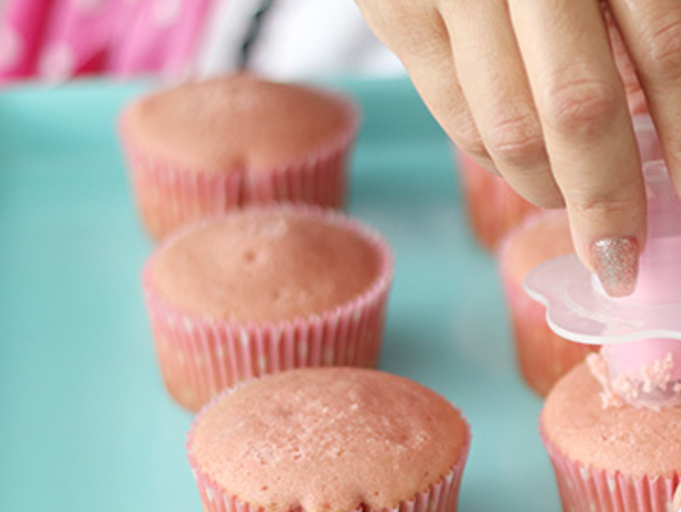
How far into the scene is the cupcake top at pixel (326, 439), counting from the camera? ~57 cm.
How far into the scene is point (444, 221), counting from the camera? ~76 cm.
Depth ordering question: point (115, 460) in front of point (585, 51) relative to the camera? No.
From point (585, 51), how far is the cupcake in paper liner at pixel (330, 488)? ~13 cm.
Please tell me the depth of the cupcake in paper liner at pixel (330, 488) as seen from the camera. ~56 cm.
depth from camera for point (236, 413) ~58 cm.
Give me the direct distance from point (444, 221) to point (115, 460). ~17 cm.
